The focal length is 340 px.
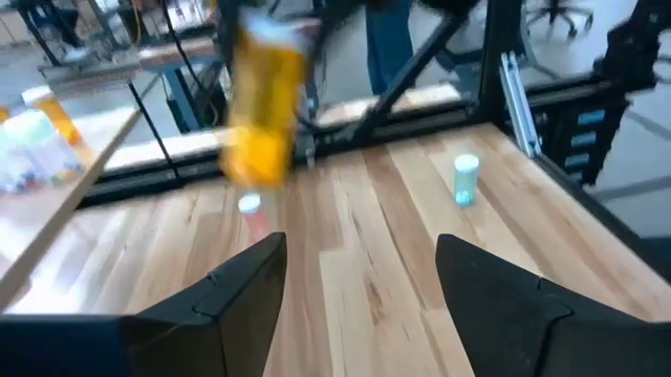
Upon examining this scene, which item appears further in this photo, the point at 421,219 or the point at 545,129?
the point at 545,129

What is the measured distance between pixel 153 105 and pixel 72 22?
3387mm

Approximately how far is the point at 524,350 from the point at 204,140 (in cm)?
65.9

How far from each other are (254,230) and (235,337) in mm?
364

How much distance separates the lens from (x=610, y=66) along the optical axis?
561mm

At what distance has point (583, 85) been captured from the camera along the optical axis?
1.882ft

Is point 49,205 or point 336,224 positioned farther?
point 336,224

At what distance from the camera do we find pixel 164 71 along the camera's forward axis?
138.8cm

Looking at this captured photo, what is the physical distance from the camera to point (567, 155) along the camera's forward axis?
60.1cm

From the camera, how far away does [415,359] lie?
28.8 cm

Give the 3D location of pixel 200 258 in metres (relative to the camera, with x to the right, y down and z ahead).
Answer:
(-0.170, 0.083, 0.421)

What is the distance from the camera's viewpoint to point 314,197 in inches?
18.94

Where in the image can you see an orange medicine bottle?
(262, 105)

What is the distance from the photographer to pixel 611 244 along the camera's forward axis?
13.56 inches

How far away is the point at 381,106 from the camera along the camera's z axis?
517 mm

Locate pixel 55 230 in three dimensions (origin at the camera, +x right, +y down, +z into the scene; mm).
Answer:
(-236, 33, 281)

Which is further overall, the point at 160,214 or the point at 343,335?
the point at 160,214

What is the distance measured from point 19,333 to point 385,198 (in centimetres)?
43.3
